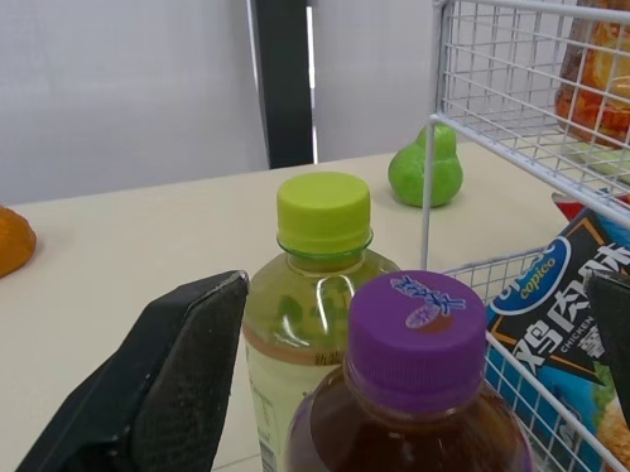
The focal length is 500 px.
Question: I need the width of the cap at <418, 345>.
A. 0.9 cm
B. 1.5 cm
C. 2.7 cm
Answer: C

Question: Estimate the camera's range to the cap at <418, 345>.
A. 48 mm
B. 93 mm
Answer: B

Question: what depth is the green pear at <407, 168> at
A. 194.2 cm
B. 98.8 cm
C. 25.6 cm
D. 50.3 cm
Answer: D

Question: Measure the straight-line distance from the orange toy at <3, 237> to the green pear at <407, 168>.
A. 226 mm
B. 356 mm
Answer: B

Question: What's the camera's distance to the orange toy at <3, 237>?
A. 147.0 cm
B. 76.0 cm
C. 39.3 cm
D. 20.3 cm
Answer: C

